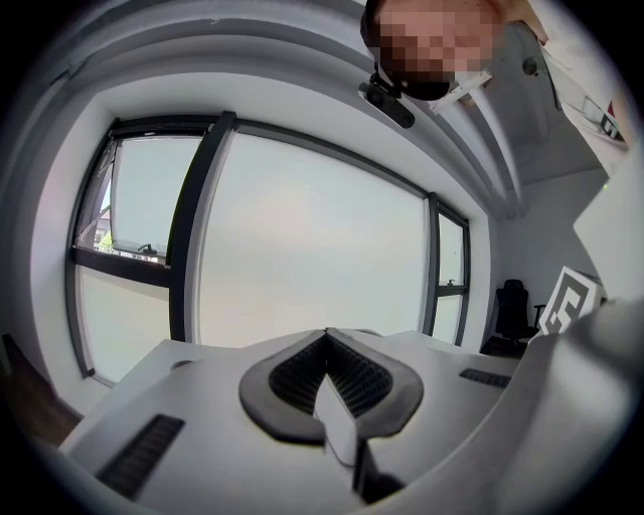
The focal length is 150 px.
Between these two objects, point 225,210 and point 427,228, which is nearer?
point 225,210

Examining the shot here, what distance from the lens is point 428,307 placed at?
1096mm

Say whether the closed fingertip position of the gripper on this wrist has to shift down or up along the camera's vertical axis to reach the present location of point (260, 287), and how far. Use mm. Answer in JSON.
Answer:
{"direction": "down", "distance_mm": 94}

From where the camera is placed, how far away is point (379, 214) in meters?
1.00

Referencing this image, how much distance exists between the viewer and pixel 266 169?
724mm

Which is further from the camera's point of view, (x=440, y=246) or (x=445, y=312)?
(x=445, y=312)

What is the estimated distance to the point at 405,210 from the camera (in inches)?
43.81

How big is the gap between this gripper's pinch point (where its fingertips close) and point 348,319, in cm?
83.3

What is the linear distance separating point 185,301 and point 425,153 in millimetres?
1504

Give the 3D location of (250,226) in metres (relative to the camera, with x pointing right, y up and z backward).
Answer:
(-0.356, 0.144, -0.687)

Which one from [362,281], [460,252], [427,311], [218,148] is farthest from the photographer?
[460,252]

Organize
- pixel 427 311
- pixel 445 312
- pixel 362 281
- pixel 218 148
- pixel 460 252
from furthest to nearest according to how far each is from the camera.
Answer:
pixel 460 252
pixel 445 312
pixel 427 311
pixel 362 281
pixel 218 148

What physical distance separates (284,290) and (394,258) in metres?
0.79

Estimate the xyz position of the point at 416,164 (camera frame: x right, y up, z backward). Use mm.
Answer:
(642, 641, -864)

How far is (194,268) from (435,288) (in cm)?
160.4

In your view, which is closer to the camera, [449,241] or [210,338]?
[210,338]

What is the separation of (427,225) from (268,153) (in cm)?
135.0

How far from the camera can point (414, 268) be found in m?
1.12

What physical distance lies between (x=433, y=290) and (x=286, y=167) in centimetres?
140.1

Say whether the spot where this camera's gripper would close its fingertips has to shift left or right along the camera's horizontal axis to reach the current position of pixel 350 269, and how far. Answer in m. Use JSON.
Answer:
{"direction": "right", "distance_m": 0.152}

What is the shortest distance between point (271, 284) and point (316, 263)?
0.26 metres

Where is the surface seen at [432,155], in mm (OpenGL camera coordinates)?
(734, 686, -784)

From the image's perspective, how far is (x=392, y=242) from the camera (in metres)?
1.03

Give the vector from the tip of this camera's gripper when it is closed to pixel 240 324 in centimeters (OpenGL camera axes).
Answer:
(-40.5, -27.4, -53.3)

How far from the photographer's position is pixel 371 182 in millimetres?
996

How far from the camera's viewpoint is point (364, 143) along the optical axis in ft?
2.57

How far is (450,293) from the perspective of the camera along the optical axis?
4.189 ft
